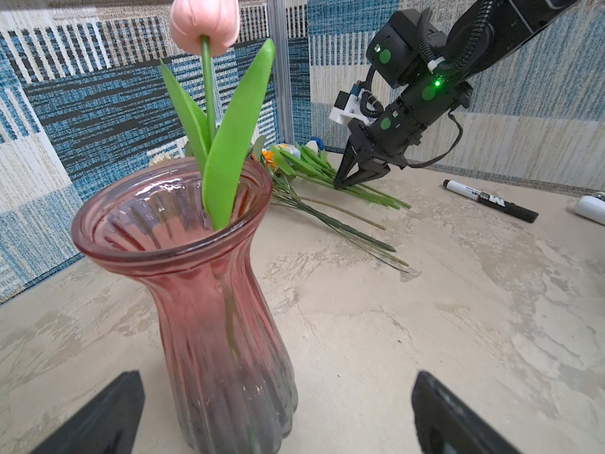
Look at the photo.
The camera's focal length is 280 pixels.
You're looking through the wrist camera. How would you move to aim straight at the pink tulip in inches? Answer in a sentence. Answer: Centering the claw on the pink tulip means moving it 1.4 inches to the left and 4.5 inches up.
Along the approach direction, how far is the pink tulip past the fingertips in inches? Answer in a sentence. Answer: The forward distance from the fingertips along the approach axis to the pink tulip is 4.3 inches.
